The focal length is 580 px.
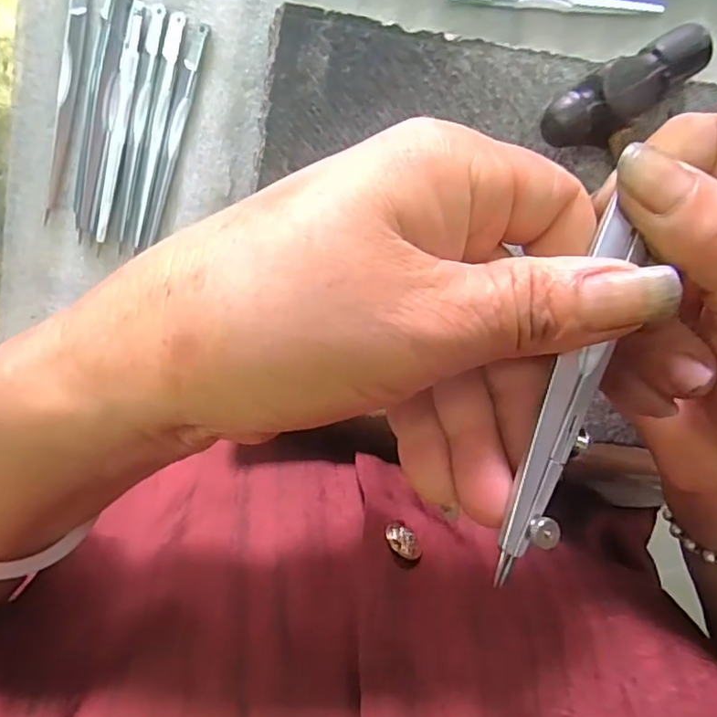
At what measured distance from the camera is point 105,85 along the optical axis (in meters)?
0.25

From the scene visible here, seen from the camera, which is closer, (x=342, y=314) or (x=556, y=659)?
(x=342, y=314)

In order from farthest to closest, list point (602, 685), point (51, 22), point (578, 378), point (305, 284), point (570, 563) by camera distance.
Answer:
point (51, 22) → point (570, 563) → point (602, 685) → point (578, 378) → point (305, 284)

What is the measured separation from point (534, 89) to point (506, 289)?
5.40 inches

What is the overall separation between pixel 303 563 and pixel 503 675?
71 millimetres

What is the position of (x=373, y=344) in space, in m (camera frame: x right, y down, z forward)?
(0.003, -0.003, 0.110)

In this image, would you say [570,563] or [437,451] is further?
[570,563]

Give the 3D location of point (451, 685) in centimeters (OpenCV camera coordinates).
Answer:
(2.7, 9.4, 16.8)

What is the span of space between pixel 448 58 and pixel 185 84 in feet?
0.39

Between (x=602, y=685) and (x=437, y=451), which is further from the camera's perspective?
(x=602, y=685)

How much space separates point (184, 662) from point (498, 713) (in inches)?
3.56

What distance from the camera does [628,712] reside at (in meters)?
0.16

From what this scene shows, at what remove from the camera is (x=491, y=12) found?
0.868ft

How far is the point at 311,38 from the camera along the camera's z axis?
20.9 centimetres

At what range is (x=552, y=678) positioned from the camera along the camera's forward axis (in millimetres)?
169

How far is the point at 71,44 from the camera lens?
25.2 centimetres

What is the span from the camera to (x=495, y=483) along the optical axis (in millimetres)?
136

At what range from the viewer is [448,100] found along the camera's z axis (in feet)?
0.72

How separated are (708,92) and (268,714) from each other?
10.62 inches

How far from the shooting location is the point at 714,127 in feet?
0.49

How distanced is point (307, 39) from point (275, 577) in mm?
189

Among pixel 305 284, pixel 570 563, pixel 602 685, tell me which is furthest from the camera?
pixel 570 563

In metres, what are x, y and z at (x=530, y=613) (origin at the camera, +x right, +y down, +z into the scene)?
(0.054, 0.080, 0.184)
